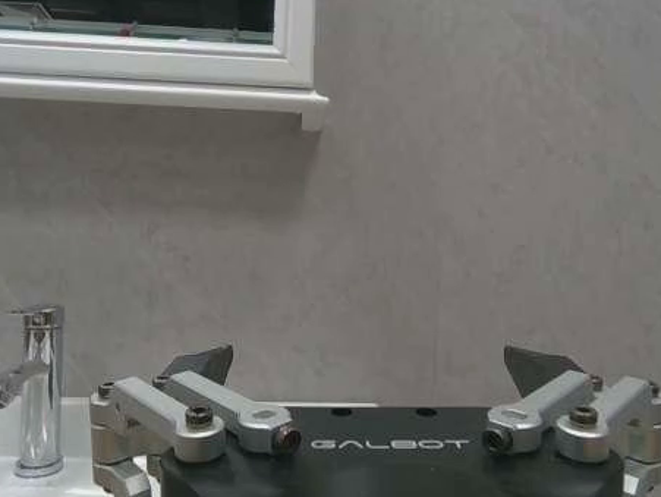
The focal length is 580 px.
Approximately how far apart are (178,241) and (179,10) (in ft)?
0.938

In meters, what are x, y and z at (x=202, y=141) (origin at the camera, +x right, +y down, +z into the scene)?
(-0.166, -0.140, 0.748)

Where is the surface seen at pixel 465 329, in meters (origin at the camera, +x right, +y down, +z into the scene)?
(0.180, 0.107, 0.763)

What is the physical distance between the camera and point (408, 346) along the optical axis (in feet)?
2.490

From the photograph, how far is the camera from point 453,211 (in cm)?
76.2

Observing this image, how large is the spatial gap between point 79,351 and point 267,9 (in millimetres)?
487

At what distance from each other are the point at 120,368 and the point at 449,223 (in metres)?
0.464

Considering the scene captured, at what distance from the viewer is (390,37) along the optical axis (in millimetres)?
759

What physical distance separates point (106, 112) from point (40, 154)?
0.328 ft

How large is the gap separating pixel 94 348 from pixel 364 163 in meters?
0.421

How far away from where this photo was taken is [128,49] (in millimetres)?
638

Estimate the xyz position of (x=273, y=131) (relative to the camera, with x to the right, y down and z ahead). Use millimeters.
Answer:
(-75, -155, 752)

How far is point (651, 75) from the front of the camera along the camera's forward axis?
0.773 m

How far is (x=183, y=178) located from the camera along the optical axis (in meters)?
0.746

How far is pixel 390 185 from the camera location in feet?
2.490

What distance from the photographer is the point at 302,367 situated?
75.1cm

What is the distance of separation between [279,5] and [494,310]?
47.4cm

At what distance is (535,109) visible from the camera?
2.516 ft
